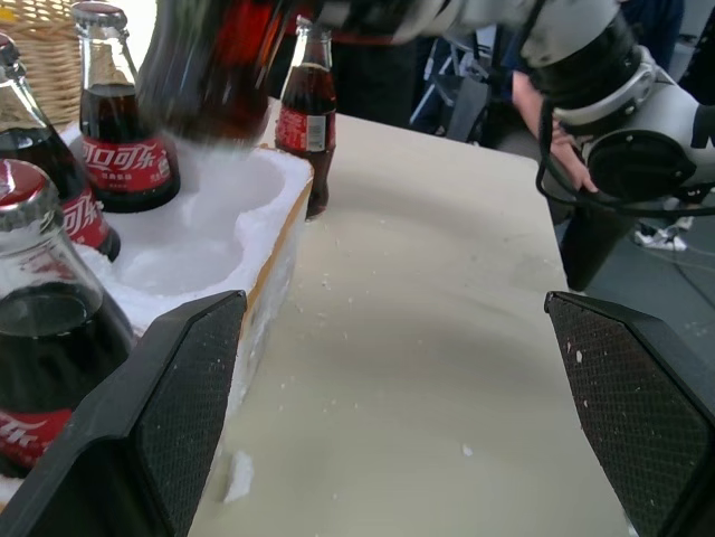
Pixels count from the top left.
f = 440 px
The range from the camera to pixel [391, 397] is 30 centimeters.
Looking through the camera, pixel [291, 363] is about 31 centimeters away.
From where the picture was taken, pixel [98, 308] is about 15 centimeters away.
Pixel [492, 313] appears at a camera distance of 38 centimeters.
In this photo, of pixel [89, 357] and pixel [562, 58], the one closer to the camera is pixel [89, 357].
